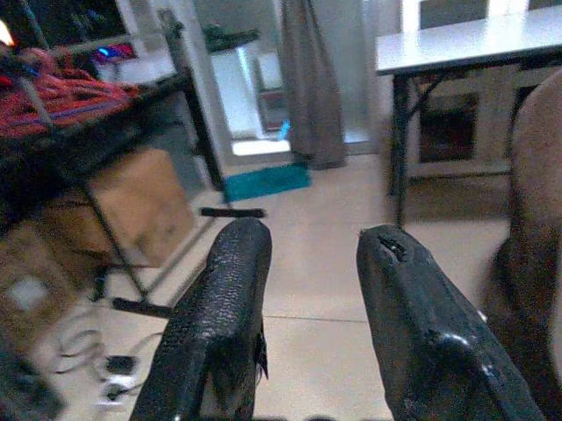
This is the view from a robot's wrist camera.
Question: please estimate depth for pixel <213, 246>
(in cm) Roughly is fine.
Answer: 8 cm.

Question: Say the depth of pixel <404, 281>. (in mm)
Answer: 70 mm or so.

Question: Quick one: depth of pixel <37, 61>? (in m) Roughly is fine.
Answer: Somewhere near 0.89 m.

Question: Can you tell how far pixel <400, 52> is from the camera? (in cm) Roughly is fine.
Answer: Roughly 100 cm.

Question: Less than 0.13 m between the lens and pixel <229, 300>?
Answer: yes

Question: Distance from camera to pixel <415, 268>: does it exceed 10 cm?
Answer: no

